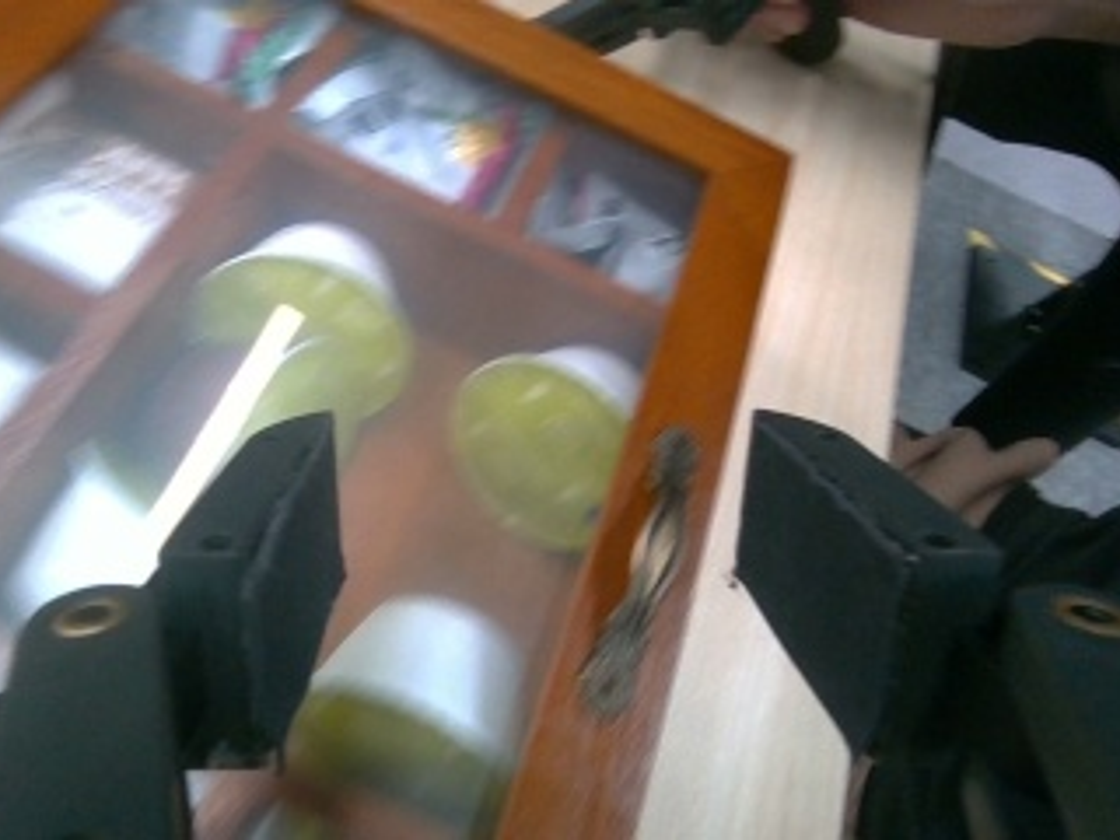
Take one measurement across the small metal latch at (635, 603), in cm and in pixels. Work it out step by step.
True size ≈ 6.4 cm
Opposite edges: (600, 716), (689, 435)
Size in pixels = √((689 - 600)² + (716 - 435)²) = 295 px
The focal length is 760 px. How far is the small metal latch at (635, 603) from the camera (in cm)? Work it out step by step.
Distance = focal length × true size / size in pixels = 760 × 6.4 / 295 = 16.5 cm
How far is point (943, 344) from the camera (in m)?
1.32
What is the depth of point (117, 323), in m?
0.17
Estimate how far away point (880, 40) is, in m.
0.38
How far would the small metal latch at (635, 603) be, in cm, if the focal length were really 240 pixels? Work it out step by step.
Distance = focal length × true size / size in pixels = 240 × 6.4 / 295 = 5.2 cm
